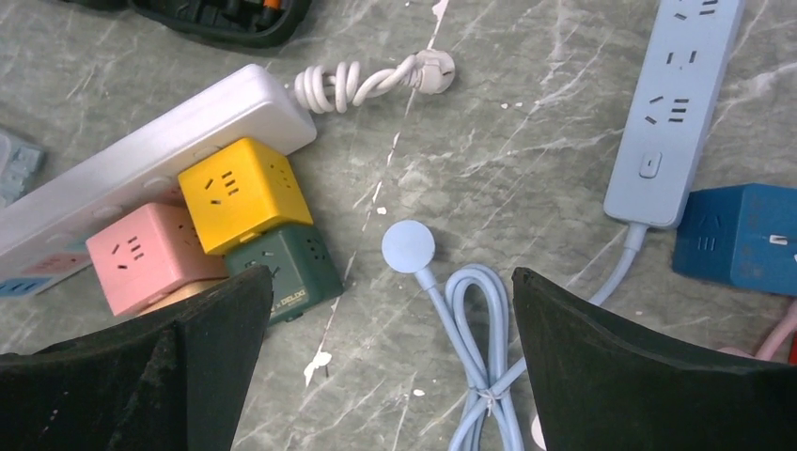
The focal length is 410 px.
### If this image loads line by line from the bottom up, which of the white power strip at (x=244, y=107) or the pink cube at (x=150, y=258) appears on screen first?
the pink cube

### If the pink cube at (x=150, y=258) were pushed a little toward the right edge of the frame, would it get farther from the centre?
no

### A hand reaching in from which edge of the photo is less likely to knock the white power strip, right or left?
right

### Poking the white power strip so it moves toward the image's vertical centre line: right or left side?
left

